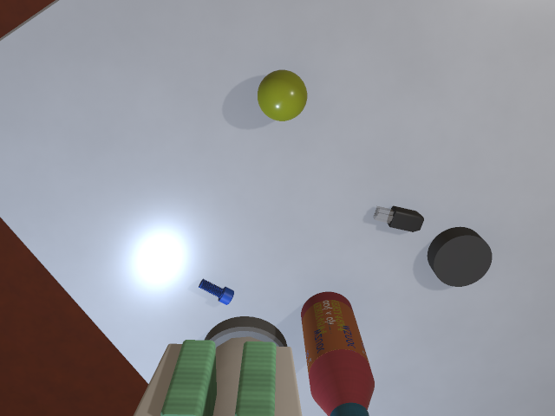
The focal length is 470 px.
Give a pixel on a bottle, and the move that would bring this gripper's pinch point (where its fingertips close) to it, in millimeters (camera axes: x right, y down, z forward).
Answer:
[336, 356], offset (58, 85, 276)

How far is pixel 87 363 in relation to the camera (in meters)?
1.450

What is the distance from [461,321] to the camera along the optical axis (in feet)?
1.597

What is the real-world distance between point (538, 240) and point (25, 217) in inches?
18.98

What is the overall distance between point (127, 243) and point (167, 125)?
0.401 feet

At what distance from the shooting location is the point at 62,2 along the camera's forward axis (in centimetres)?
36.2

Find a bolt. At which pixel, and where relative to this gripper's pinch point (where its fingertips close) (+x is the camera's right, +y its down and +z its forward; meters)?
[218,291], offset (-0.046, 0.045, 0.347)

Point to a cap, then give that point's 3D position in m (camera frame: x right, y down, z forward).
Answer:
(459, 256), at (0.169, 0.045, 0.436)

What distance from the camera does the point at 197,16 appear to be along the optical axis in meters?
0.369

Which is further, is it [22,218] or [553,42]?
[22,218]

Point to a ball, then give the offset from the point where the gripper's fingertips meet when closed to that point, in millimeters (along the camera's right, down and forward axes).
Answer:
(282, 95), offset (14, -120, 250)

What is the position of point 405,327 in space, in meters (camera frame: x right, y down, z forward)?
(0.133, 0.124, 0.488)

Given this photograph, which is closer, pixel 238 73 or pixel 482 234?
pixel 238 73

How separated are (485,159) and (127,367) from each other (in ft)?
4.397

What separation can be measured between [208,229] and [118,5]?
7.90 inches

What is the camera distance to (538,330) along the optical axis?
494mm

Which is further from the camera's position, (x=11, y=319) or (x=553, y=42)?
(x=11, y=319)

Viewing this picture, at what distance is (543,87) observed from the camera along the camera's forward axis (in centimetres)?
39.8

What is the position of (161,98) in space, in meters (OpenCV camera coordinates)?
(-0.096, -0.091, 0.392)

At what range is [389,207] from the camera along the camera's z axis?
1.429 ft

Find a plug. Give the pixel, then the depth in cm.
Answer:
(400, 217), 42.4 cm

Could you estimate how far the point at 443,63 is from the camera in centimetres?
38.8
